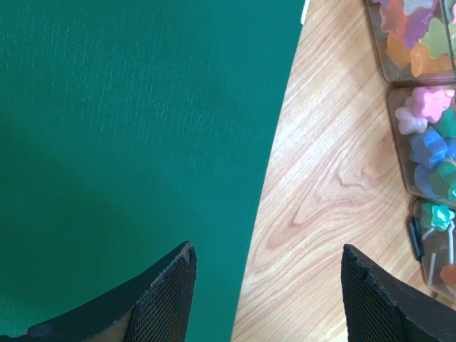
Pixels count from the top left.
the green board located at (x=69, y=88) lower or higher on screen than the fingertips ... higher
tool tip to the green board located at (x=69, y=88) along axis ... 77 millimetres
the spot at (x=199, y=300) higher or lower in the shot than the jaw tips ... lower
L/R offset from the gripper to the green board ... left: 90 millimetres
